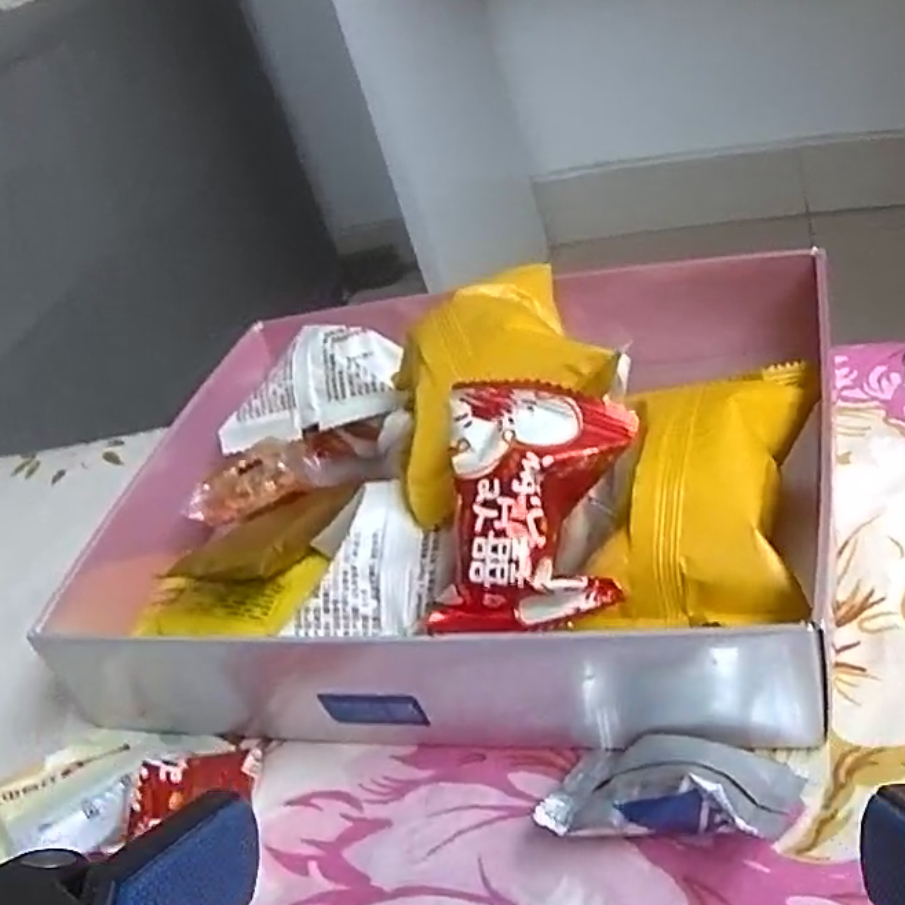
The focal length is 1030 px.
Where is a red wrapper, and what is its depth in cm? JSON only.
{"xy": [532, 449], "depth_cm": 26.5}
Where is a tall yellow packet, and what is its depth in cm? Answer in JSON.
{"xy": [693, 554], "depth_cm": 27.4}
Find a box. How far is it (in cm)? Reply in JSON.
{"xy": [700, 318], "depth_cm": 39.8}
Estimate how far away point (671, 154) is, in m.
1.182
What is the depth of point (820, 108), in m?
1.111
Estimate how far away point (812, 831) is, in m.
0.245
